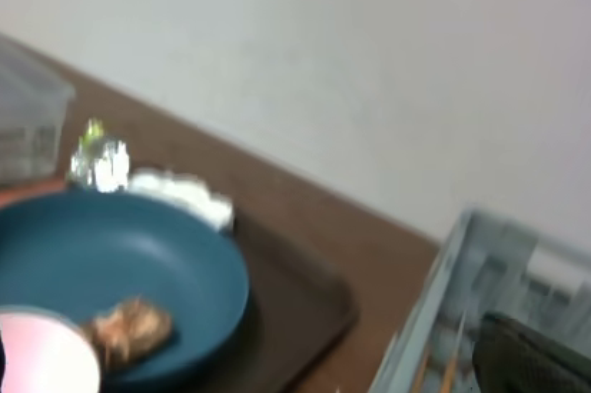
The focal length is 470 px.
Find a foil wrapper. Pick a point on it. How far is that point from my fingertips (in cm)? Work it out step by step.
Where the fingertips would meet: at (237, 355), depth ≈ 9.5 cm
Foil wrapper: at (98, 166), depth ≈ 48.3 cm
Ahead = object depth - fingertip depth = 48.3 - 9.5 = 38.8 cm
Right of the fingertips ≈ -14.6 cm
Down from the fingertips ≈ -5.4 cm
Total distance = sqrt(ahead^2 + right^2 + down^2) = sqrt(38.8^2 + (-14.6)^2 + (-5.4)^2) = 41.8 cm
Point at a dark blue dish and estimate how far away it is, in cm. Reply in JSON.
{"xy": [73, 250], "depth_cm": 39.0}
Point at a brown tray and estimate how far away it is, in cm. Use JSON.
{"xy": [302, 310], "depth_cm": 40.8}
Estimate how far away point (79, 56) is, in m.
0.868
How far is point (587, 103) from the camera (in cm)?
48.5
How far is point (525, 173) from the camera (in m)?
0.530
